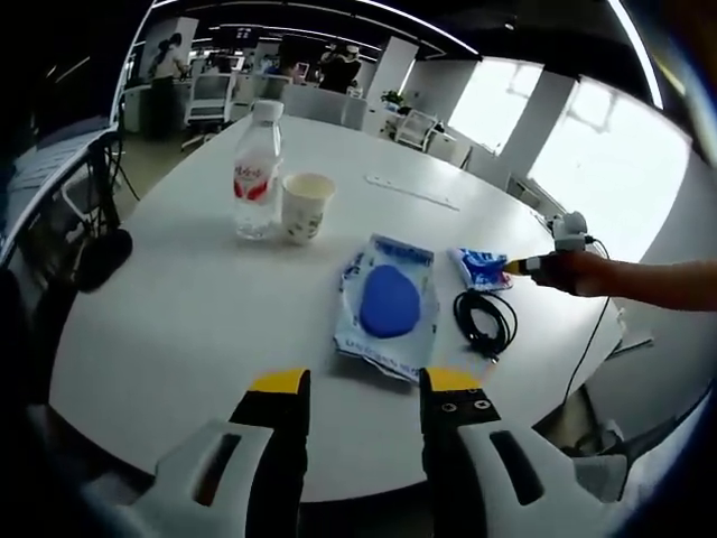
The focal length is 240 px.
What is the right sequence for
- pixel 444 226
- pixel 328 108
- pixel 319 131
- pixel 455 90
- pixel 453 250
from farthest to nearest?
pixel 455 90 → pixel 328 108 → pixel 319 131 → pixel 444 226 → pixel 453 250

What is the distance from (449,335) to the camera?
0.283m

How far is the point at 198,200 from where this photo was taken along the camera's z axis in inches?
11.76

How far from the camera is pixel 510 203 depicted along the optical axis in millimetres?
1089

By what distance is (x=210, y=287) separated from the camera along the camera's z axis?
8.39 inches

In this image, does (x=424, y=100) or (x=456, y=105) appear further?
(x=424, y=100)

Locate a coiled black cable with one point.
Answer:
[485, 319]

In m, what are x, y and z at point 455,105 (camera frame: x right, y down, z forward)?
(1.783, -3.203, 3.666)

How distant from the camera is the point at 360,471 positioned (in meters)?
0.141

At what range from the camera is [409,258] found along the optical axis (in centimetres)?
34.2

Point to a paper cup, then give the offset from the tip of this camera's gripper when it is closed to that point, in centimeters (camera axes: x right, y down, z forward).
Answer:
[307, 206], offset (-6.4, -11.9, 13.5)

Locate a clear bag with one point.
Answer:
[389,305]

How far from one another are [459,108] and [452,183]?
414.9 centimetres

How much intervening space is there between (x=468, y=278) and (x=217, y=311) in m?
0.362

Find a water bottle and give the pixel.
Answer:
(257,169)

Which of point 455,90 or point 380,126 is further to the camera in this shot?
point 455,90

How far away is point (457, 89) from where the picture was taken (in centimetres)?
356.9

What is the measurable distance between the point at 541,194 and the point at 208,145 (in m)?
3.007

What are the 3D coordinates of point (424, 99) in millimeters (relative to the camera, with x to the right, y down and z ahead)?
(1449, -4166, 4678)

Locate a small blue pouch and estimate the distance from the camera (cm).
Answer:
(482,267), 38.7 cm

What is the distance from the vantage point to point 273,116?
0.191 metres

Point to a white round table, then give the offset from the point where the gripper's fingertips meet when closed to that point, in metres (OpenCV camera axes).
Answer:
(191, 325), offset (-0.164, 0.005, 0.053)

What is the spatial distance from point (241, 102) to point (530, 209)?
4223mm
